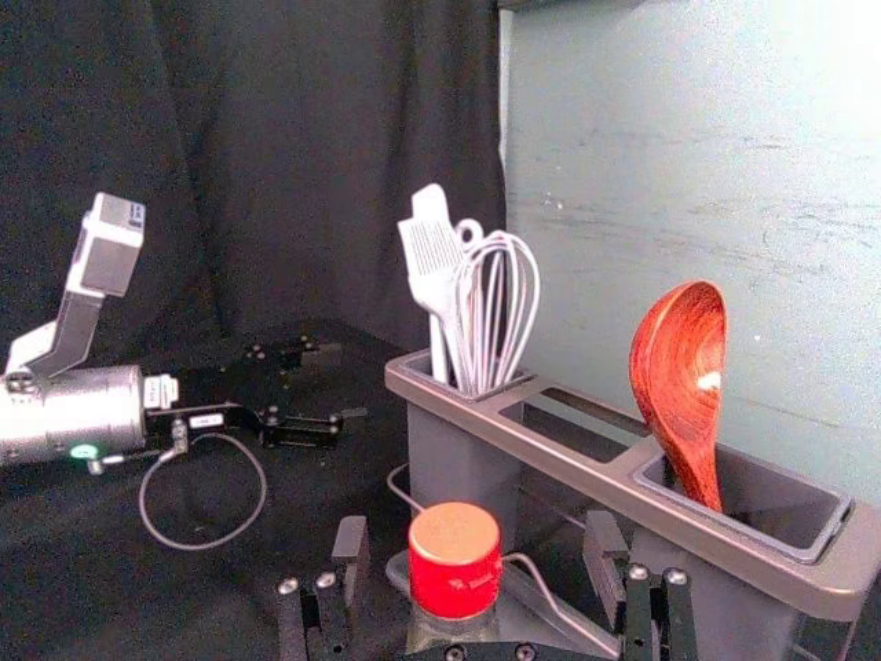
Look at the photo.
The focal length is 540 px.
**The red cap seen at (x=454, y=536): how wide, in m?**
around 0.028 m

